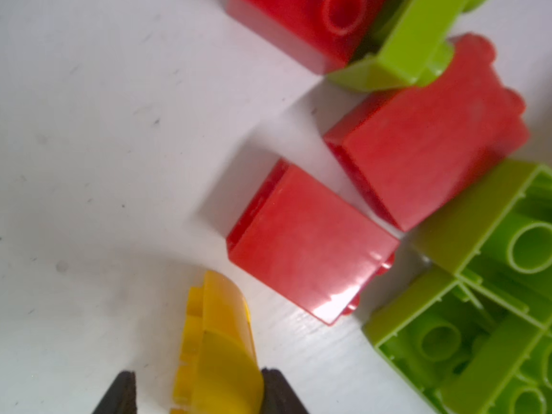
| 3D distance between the spot at pixel x=422, y=176 and the curved yellow lego located at x=219, y=370 | 7.2 cm. |
| the spot at pixel x=72, y=405 distance from the spot at pixel x=526, y=264 | 15.5 cm. |
| the spot at pixel x=72, y=405 z distance from camera | 11.2 cm. |
| nearest to cam (the spot at pixel x=143, y=23|the spot at pixel x=161, y=353) | The spot at pixel x=143, y=23. |
| the curved yellow lego located at x=219, y=370 z distance from camera | 8.2 cm. |
| depth of the spot at pixel x=526, y=264 | 10.4 cm. |
| the spot at pixel x=143, y=23 → the spot at pixel x=405, y=42 length | 6.6 cm. |
